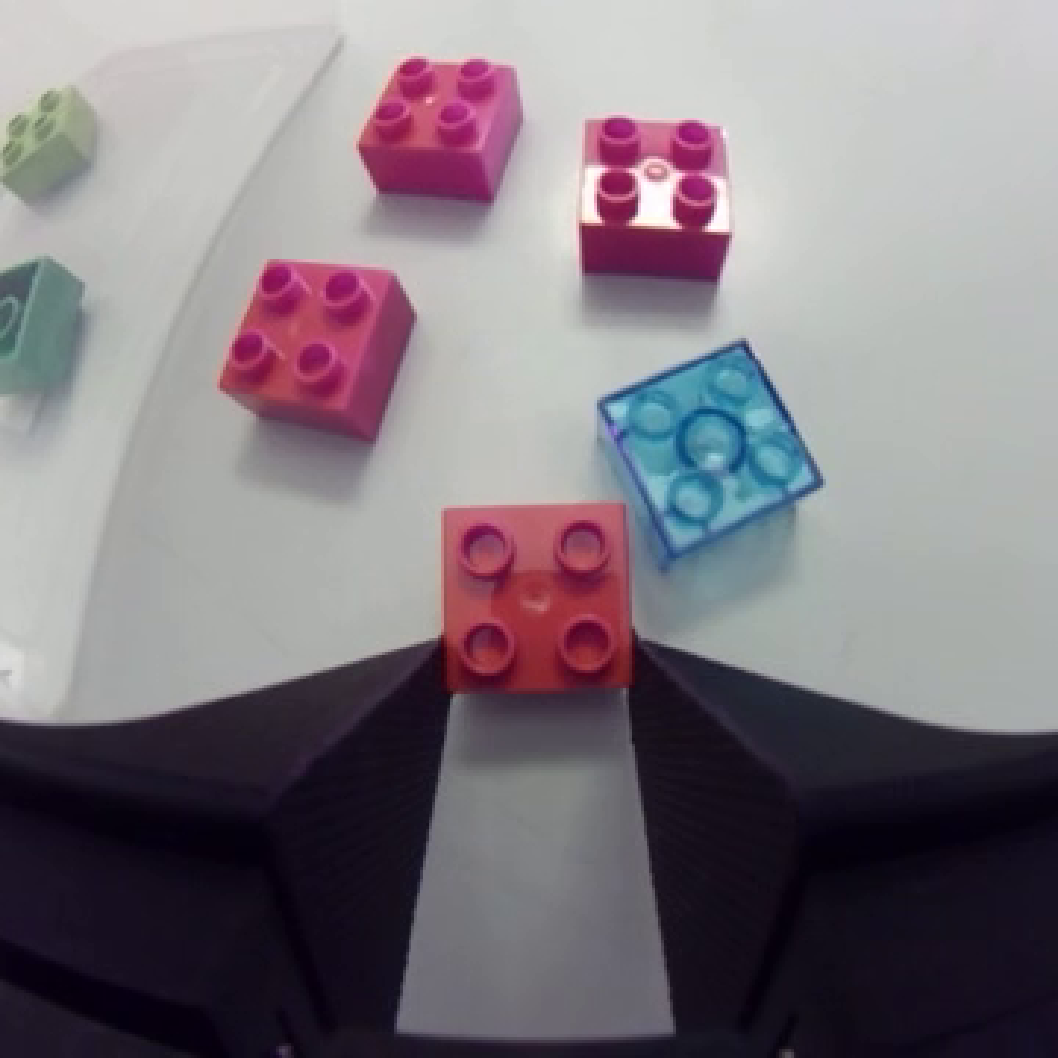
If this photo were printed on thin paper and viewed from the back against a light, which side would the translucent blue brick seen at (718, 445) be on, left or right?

left

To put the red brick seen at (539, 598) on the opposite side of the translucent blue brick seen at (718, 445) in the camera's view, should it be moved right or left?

right

